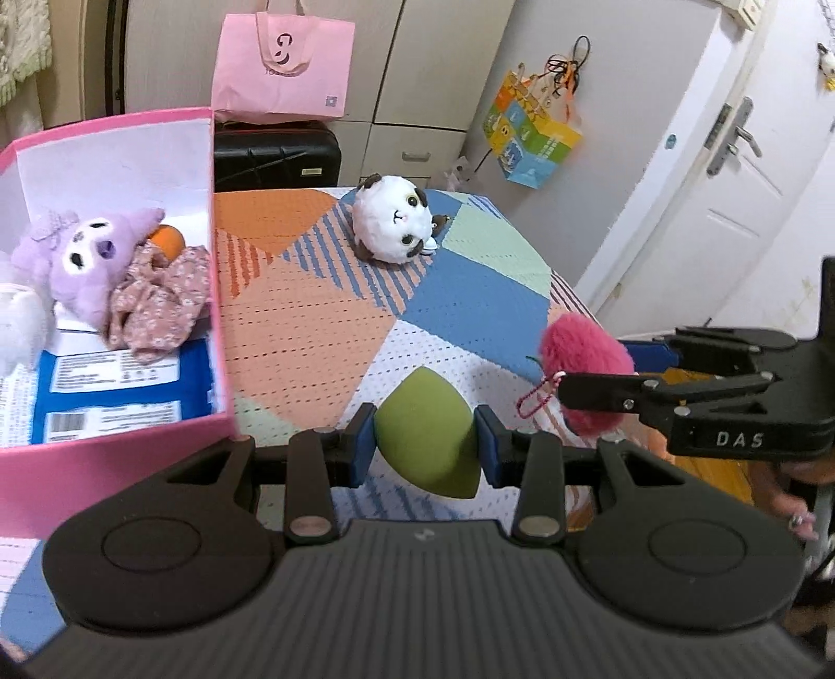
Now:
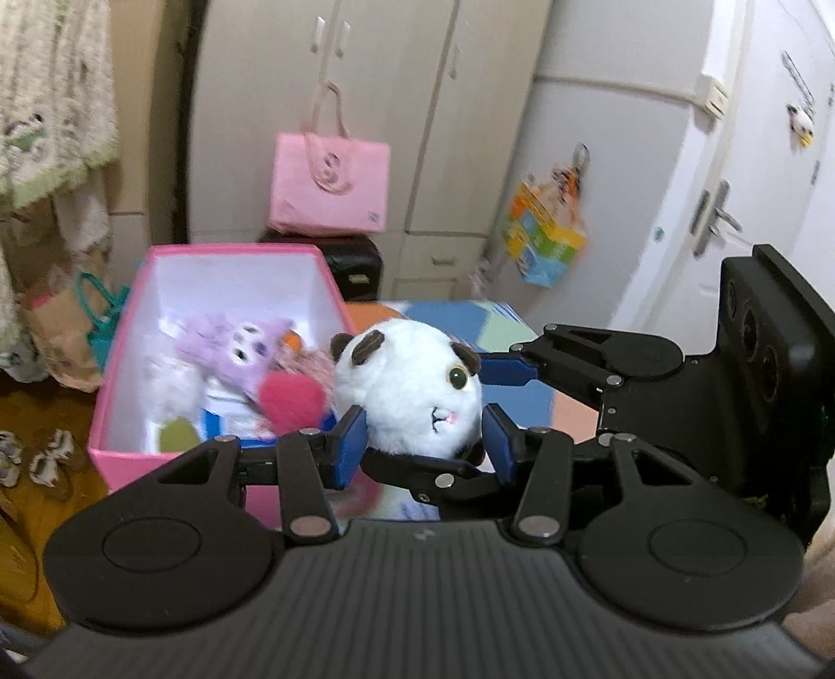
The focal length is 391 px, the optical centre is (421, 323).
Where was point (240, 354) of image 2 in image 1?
[77, 259]
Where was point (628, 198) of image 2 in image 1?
[636, 96]
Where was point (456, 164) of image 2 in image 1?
[434, 49]
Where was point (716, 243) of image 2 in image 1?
[732, 165]
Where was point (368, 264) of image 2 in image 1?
[322, 154]
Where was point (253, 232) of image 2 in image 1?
hidden
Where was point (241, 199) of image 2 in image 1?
[182, 91]
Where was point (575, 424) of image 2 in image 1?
hidden
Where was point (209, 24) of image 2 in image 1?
out of view
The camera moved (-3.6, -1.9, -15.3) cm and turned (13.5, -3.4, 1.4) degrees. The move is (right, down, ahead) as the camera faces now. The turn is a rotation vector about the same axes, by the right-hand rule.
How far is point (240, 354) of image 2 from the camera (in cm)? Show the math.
In image 1: (77, 259)
Lens distortion: too large to triangulate
Depth ≈ 34.2 cm
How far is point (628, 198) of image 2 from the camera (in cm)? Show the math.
In image 1: (636, 96)
Lens distortion: too large to triangulate
Depth ≈ 86.8 cm
